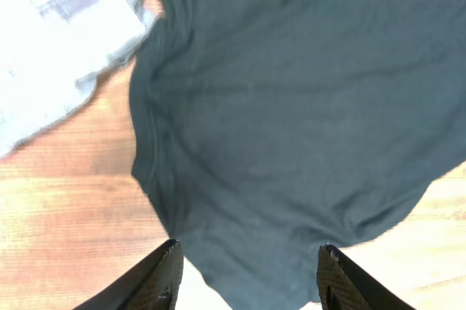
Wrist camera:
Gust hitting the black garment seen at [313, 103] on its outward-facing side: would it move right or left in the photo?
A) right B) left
B
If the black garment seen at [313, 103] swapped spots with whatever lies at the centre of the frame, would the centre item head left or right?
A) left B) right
B
